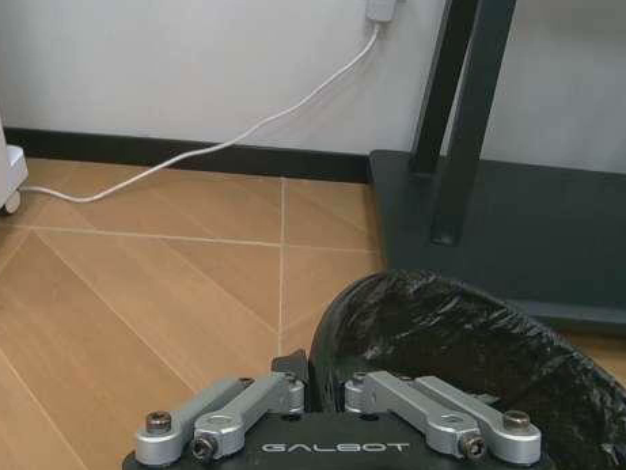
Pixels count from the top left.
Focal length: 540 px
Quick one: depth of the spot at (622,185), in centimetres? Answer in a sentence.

In camera coordinates, the spot at (622,185) has a depth of 100.0 cm.

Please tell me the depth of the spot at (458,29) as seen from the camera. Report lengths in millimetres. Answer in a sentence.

The spot at (458,29) appears at a camera distance of 803 mm.

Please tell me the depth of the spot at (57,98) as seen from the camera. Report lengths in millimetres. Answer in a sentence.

Relative to the camera, the spot at (57,98) sits at a depth of 968 mm.

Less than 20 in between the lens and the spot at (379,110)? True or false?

False.

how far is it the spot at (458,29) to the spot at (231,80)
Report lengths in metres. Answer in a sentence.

The vector from the spot at (458,29) to the spot at (231,80) has a length of 0.395 m.

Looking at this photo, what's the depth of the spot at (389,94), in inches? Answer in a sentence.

The depth of the spot at (389,94) is 38.8 in.

